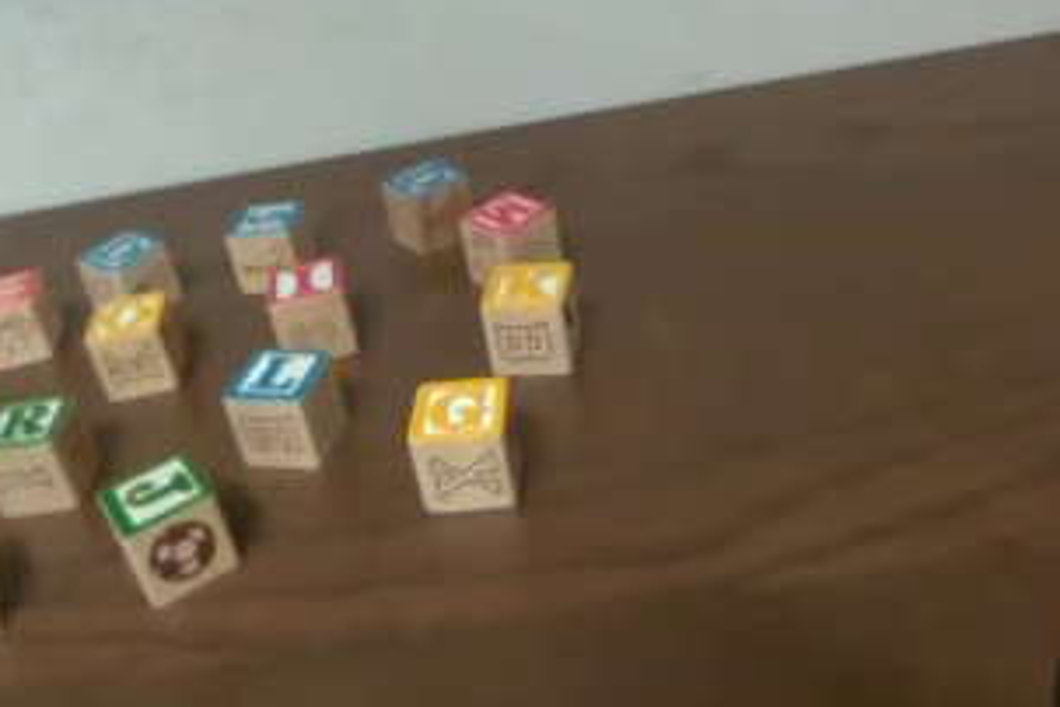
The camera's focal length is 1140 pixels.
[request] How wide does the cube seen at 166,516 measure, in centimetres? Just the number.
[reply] 3.0
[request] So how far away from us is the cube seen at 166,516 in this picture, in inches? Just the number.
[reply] 13.4
